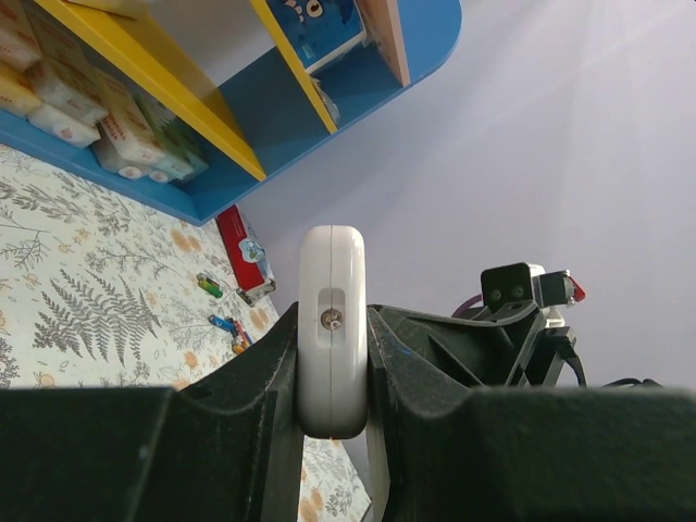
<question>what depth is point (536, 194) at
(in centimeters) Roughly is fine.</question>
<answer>79 centimeters</answer>
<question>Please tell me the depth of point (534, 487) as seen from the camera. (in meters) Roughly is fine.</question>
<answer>0.03 meters</answer>
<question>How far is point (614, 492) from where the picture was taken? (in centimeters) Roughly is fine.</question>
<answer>3 centimeters</answer>
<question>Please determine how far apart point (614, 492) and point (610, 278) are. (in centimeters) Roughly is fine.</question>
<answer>84 centimeters</answer>
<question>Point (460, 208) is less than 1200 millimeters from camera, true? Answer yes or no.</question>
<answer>Yes</answer>
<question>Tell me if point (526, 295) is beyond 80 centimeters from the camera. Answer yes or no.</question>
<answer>No</answer>
